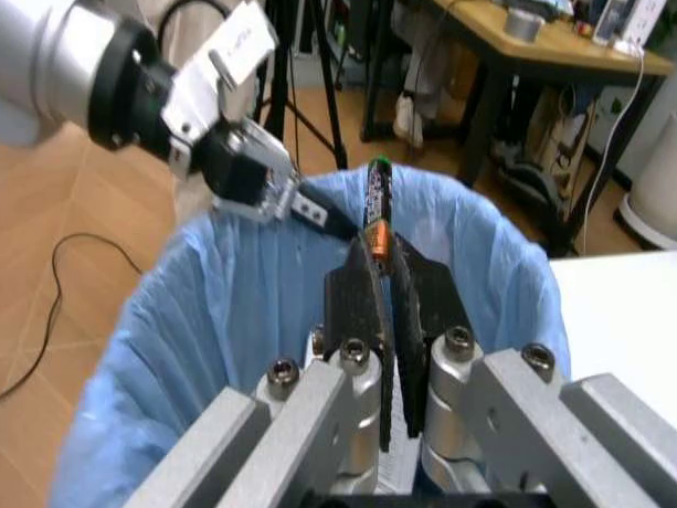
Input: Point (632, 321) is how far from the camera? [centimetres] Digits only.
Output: 31.5
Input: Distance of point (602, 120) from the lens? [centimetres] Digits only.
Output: 236.9
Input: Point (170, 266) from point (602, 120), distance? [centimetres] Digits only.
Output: 293.4
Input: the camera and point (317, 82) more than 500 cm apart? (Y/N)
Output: N.
